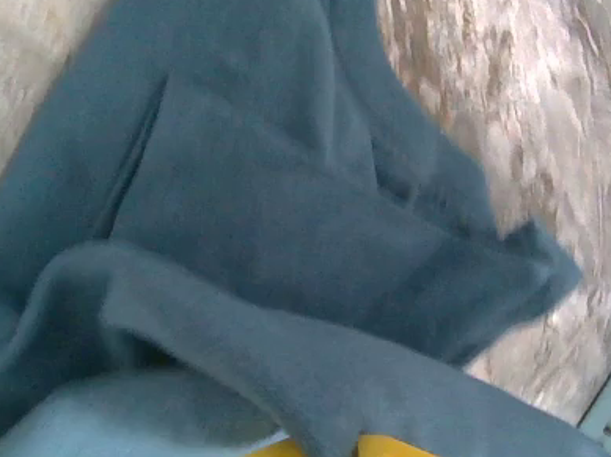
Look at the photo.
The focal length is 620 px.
Depth reading at the point at (577, 154)?
(A) 119cm (B) 33cm (C) 226cm (D) 63cm
Answer:
(B) 33cm
Distance, the point at (118, 104) to the point at (501, 178)?
(A) 5cm (B) 20cm (C) 7cm (D) 12cm
Answer:
(B) 20cm
What's the range from the camera to the point at (63, 24)?
(A) 16cm (B) 5cm (C) 8cm
Answer:
(A) 16cm
